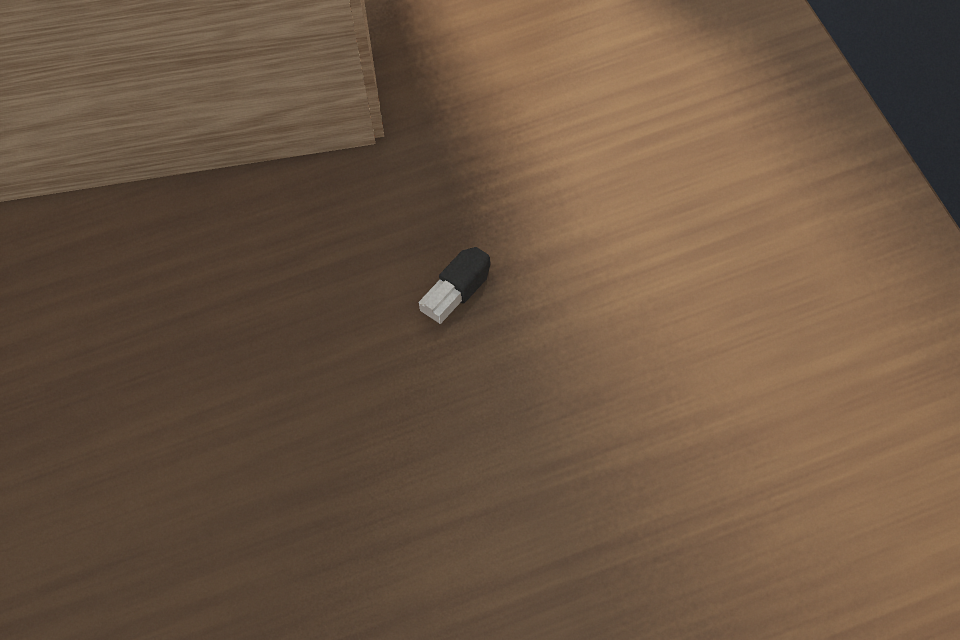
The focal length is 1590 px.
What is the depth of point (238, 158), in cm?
73.3
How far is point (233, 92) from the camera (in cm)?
69.5
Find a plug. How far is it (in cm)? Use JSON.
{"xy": [456, 283], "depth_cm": 68.2}
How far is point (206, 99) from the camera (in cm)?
69.6
